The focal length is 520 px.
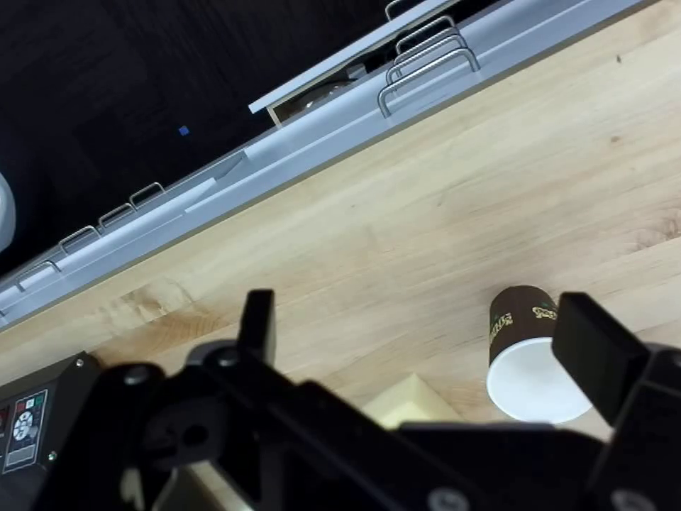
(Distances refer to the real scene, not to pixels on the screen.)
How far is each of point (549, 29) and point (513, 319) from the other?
0.852ft

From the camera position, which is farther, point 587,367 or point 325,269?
point 325,269

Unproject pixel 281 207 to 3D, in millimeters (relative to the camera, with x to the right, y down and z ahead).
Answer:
(-58, -47, 510)

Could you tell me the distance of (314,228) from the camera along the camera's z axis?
0.52 metres

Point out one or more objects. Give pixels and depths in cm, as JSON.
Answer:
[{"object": "cup", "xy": [522, 316], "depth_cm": 45.5}]

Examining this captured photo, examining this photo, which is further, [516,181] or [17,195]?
[17,195]

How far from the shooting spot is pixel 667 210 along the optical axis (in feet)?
1.51

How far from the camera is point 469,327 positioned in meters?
0.54

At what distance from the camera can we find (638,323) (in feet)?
1.69

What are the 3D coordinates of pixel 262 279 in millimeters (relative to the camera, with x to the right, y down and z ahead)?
(-84, 25, 552)

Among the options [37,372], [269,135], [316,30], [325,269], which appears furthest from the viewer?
[316,30]

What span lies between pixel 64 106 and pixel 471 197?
134.6cm

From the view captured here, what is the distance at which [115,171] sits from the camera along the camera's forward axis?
4.903 ft

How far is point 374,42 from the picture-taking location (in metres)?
1.00

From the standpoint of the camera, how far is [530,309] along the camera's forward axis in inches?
18.23

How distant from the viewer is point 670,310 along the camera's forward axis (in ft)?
1.65

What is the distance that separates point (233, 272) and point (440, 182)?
23.5cm

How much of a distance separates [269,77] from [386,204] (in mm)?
951
